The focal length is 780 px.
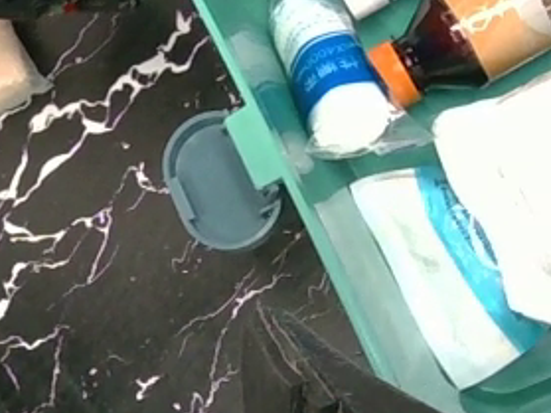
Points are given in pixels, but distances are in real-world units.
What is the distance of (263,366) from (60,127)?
1.073 feet

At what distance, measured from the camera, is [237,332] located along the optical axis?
370 mm

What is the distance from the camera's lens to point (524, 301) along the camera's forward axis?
0.29 meters

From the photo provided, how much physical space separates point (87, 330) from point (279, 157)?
0.653 feet

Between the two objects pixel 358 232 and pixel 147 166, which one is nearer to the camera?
pixel 358 232

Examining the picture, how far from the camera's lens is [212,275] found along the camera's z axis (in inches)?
14.92

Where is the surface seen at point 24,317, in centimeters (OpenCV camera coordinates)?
(-13.7, 6.1, 41.0)

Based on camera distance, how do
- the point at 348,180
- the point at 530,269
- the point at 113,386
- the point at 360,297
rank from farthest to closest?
the point at 113,386 → the point at 348,180 → the point at 530,269 → the point at 360,297

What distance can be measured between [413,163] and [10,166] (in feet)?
0.73

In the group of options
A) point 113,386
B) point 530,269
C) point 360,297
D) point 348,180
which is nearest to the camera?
point 360,297

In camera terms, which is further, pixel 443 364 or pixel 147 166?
pixel 147 166

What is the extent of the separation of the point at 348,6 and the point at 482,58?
6.6 centimetres

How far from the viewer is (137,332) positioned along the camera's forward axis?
0.39m

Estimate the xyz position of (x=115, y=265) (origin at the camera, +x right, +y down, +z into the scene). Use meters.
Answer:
(-0.083, 0.031, 0.397)

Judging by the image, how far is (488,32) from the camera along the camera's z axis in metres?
0.31

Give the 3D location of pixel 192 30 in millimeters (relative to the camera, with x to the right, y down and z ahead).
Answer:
(-43, -91, 403)

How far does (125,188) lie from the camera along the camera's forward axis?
0.40 meters

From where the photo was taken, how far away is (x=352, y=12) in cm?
34.4

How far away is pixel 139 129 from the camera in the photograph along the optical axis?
40.5 cm

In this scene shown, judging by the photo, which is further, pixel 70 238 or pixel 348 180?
pixel 70 238

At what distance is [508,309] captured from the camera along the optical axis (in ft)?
0.98

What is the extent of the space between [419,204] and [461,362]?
62 mm

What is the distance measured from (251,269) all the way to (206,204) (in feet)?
0.38
